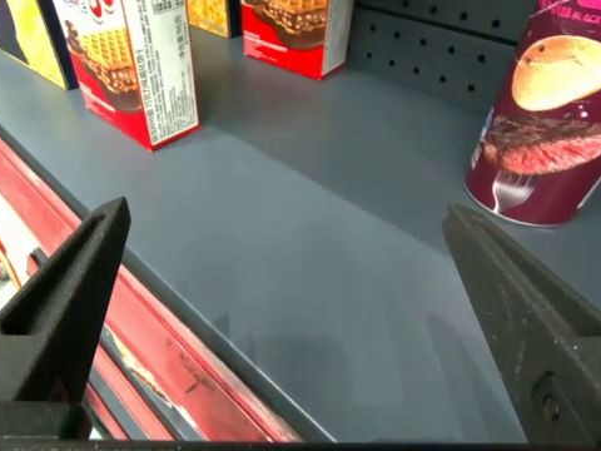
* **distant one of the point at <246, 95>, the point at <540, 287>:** the point at <246, 95>
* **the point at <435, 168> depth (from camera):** 298 mm
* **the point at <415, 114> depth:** 353 mm
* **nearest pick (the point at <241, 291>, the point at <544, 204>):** the point at <241, 291>
